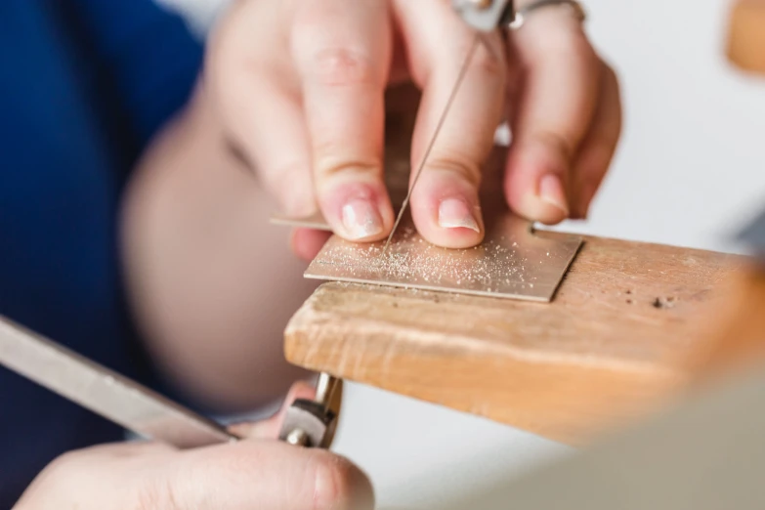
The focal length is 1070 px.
Between the wooden block @ (524, 339) and the metal sheet @ (455, 268), the more distant from the lens is the metal sheet.
